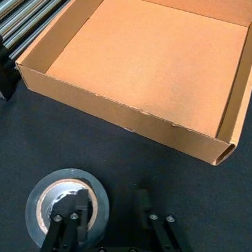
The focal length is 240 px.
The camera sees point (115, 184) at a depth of 20 cm.
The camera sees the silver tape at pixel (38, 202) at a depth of 18 cm.
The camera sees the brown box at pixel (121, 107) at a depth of 20 cm.
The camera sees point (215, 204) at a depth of 19 cm.
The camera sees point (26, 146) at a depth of 21 cm.
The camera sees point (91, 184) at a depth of 19 cm.
